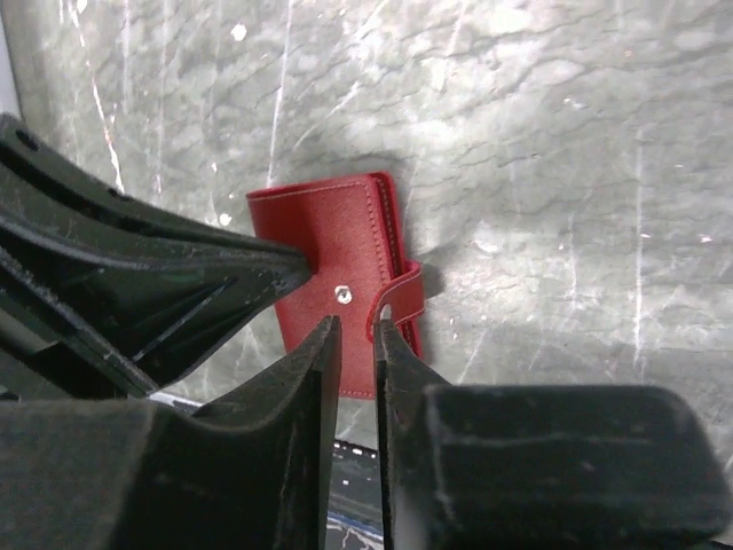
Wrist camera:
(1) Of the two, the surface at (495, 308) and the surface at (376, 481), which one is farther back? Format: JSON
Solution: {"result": "surface at (376, 481)"}
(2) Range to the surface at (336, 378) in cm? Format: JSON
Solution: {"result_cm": 13.7}
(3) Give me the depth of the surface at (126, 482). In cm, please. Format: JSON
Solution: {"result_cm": 3.0}
